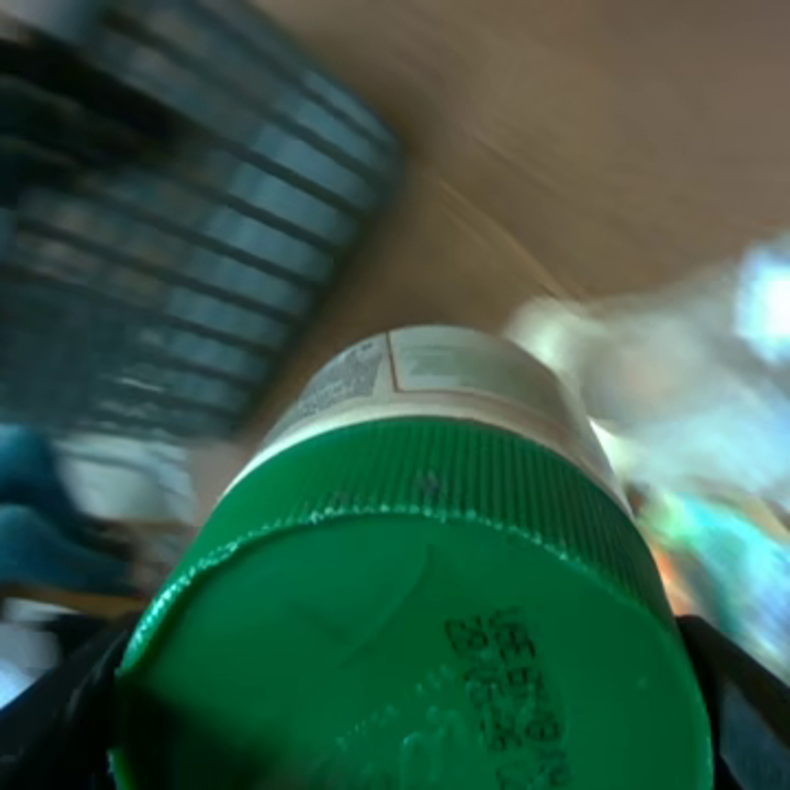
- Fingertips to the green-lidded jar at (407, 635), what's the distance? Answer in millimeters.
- 23 mm from the fingertips.
